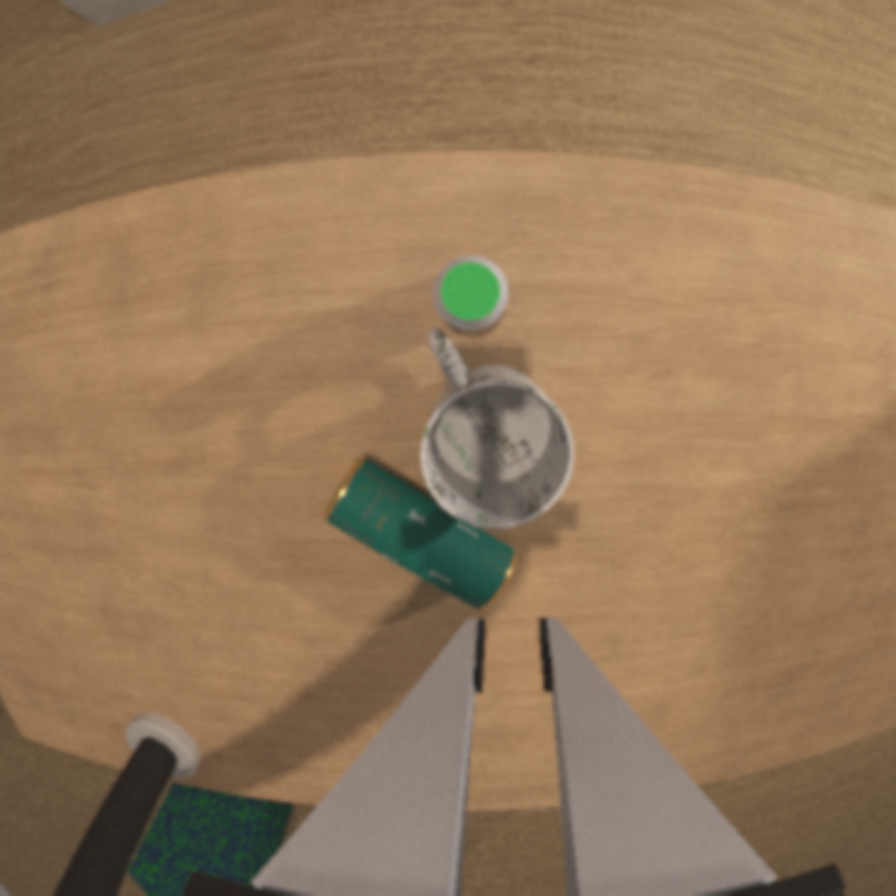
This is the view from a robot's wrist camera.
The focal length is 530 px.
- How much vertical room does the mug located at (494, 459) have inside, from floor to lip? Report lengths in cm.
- Approx. 7 cm.
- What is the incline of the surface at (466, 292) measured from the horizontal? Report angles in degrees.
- Approx. 0°.
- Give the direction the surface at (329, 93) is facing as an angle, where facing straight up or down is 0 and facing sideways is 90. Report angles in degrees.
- Approx. 0°.
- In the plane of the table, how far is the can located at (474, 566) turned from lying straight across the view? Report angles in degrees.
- Approx. 33°.
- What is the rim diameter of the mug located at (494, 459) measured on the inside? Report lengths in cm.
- Approx. 8 cm.
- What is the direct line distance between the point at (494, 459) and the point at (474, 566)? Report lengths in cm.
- Approx. 8 cm.
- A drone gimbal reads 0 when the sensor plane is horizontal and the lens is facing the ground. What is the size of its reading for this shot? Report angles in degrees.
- Approx. 15°.
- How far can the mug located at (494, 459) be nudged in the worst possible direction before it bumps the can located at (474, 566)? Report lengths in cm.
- Approx. 2 cm.
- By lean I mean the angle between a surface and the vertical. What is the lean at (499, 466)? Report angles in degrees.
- Approx. 89°.
